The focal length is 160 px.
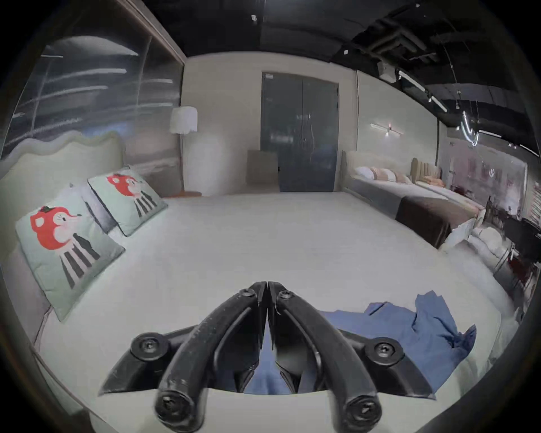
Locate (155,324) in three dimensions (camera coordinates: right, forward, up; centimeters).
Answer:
(-26.3, 24.5, -24.6)

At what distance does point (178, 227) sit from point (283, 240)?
1.618 feet

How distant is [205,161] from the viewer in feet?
7.874

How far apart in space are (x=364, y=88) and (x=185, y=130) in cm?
339.9

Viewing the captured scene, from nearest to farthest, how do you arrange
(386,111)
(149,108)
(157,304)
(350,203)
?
(157,304) → (350,203) → (149,108) → (386,111)

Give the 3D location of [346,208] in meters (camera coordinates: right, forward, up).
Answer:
(0.489, 0.964, 0.052)

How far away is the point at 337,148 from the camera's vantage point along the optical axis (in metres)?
2.693

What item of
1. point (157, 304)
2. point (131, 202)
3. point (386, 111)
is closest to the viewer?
point (157, 304)

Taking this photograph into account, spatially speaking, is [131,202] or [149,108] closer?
[131,202]

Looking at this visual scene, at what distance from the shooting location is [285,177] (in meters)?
2.783

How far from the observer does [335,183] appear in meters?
2.984

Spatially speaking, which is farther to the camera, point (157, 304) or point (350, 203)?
point (350, 203)

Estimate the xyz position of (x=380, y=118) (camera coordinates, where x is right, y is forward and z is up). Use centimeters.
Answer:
(233.9, 248.0, 209.8)

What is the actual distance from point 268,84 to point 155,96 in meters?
1.781

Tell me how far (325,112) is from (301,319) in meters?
3.176

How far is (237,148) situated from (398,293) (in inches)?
104.56

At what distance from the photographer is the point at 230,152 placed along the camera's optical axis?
2441mm

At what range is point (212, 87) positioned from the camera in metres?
1.973

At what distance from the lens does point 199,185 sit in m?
2.521

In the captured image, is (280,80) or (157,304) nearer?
(157,304)

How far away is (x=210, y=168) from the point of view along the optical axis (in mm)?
2459

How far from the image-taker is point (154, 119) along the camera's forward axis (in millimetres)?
1403

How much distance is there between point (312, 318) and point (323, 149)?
120.28 inches
